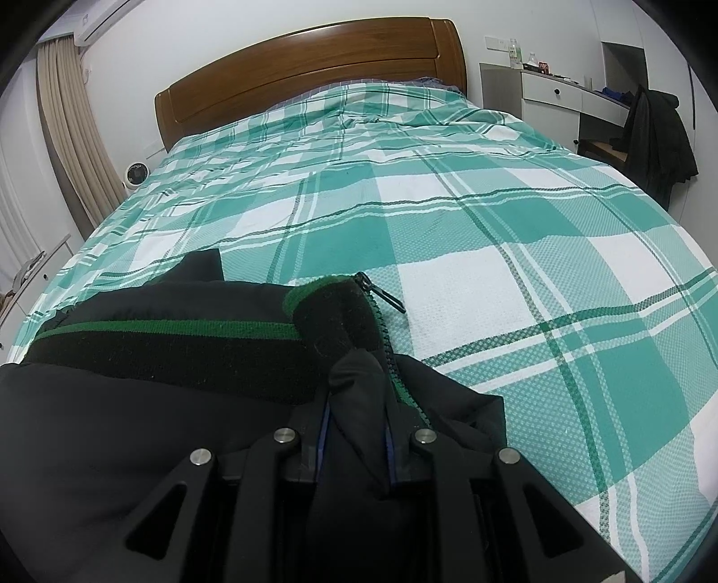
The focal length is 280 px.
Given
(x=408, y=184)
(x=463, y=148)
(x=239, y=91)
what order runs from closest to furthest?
(x=408, y=184)
(x=463, y=148)
(x=239, y=91)

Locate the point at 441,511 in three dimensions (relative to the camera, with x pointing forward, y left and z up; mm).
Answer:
(47, -19, -44)

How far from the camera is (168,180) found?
30.83 inches

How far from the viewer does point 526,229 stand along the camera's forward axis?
194 millimetres

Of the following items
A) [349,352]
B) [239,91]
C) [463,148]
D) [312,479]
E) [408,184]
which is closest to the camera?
[312,479]

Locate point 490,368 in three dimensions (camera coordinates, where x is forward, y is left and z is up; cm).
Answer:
(12.2, -6.6, -2.9)

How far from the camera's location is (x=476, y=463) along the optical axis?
0.065m

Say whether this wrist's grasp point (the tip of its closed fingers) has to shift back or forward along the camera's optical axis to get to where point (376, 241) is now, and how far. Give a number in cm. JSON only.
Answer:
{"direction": "forward", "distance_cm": 8.6}

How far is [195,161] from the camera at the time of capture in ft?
3.009

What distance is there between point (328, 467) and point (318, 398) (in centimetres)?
3.0

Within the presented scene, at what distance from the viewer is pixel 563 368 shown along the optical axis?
110 mm

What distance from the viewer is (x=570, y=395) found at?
10.0 cm

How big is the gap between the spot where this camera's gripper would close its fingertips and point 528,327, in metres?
0.100

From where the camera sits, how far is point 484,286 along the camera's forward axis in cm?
16.1

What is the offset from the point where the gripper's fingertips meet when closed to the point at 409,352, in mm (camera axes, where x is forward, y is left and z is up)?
(10, -26, 15)

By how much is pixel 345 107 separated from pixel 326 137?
0.367 meters

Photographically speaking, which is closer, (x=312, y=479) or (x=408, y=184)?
(x=312, y=479)

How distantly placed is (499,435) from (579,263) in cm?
15.6

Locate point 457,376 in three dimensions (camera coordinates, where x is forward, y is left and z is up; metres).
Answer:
(0.123, -0.049, -0.032)

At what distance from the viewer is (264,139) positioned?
36.33 inches

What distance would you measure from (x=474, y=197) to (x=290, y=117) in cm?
104.3

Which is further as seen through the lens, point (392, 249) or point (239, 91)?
point (239, 91)

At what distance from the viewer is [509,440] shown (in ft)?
0.314

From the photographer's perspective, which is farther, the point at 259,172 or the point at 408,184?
the point at 259,172

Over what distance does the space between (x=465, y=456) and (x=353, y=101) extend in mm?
1206

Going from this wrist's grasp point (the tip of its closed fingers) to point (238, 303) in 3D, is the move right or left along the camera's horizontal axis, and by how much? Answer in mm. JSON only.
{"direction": "left", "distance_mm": 64}

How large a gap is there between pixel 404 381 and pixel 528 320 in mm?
84
